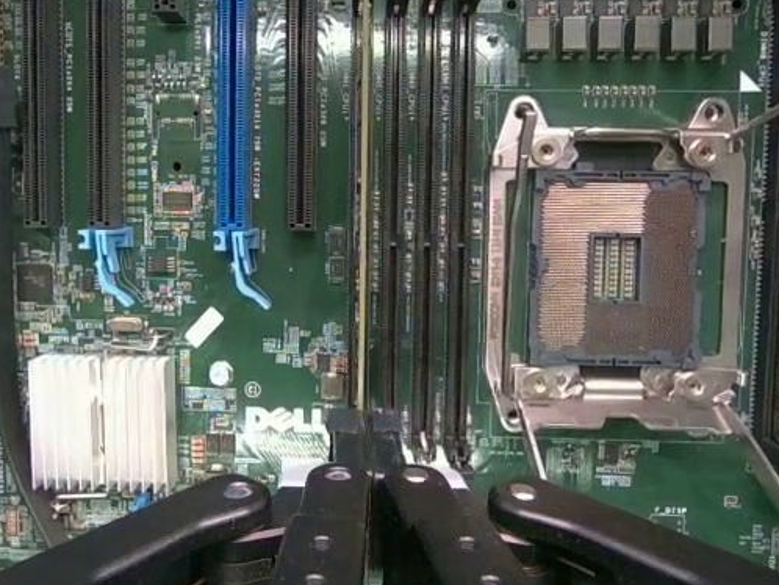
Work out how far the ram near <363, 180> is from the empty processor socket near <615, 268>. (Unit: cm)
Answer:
They're about 8.1 centimetres apart.
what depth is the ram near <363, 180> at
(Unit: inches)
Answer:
It's roughly 7.3 inches from the lens.
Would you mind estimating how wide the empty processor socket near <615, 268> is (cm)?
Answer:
Looks like 4.9 centimetres.
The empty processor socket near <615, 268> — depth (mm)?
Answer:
It's about 187 millimetres away.
